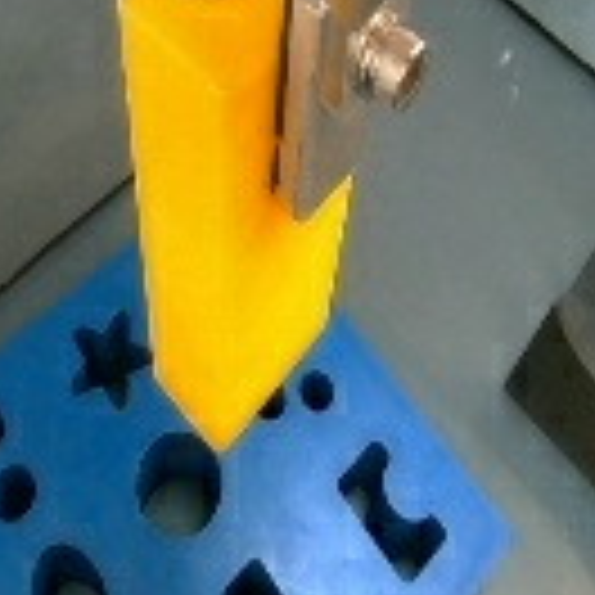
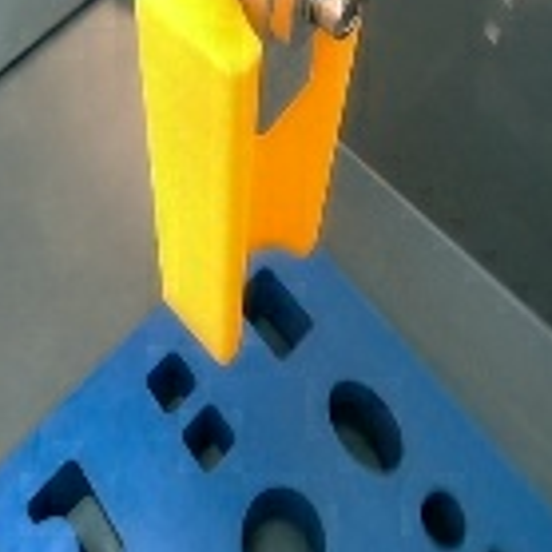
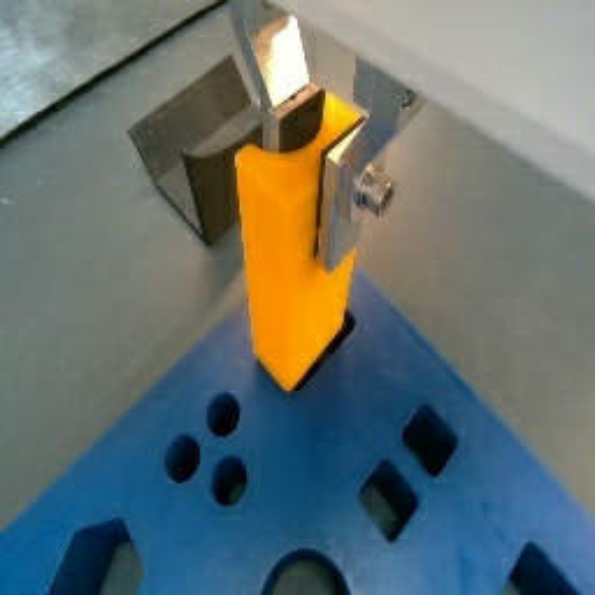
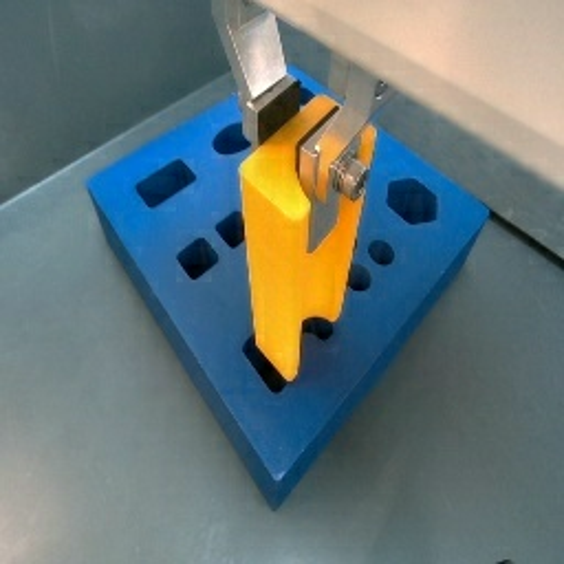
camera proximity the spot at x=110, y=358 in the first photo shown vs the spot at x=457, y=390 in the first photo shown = the spot at x=110, y=358 in the first photo shown
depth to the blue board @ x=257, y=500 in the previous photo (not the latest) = 0.180 m
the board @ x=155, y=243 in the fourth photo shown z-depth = 0.242 m
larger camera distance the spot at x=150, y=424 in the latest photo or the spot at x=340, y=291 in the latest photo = the spot at x=150, y=424 in the latest photo
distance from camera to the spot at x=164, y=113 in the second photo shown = 0.137 m
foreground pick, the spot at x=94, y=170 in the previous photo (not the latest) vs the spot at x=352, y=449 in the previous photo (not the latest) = the spot at x=352, y=449 in the previous photo (not the latest)
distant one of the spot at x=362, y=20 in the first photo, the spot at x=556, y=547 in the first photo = the spot at x=556, y=547 in the first photo
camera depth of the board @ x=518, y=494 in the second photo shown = 0.349 m
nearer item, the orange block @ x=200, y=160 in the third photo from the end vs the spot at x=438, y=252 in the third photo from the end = the orange block @ x=200, y=160 in the third photo from the end
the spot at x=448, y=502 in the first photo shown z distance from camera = 0.372 m
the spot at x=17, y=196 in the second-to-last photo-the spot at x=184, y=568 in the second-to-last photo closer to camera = the spot at x=184, y=568 in the second-to-last photo
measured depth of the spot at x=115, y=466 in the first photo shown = 0.353 m
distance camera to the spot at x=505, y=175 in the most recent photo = 0.322 m
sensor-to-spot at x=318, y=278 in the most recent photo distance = 0.180 m
